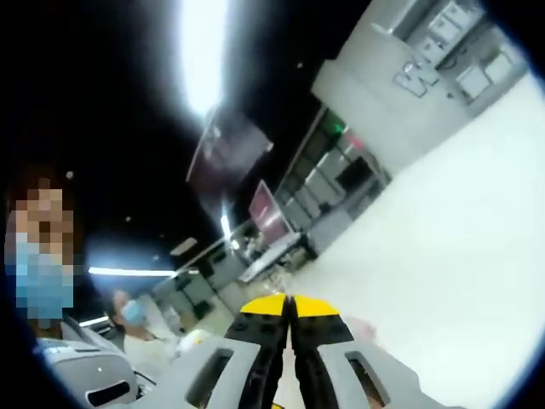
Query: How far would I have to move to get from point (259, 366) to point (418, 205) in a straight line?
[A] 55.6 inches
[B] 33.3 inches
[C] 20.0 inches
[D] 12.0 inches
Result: [C]
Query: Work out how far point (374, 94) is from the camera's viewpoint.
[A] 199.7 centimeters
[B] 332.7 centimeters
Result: [A]
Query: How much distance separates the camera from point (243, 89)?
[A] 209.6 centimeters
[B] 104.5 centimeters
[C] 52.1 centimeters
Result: [A]
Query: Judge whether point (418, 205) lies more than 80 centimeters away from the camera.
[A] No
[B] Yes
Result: [A]
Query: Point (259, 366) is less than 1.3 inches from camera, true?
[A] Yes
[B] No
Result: [B]
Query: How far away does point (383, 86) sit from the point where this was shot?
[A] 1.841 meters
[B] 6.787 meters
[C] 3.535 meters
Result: [A]
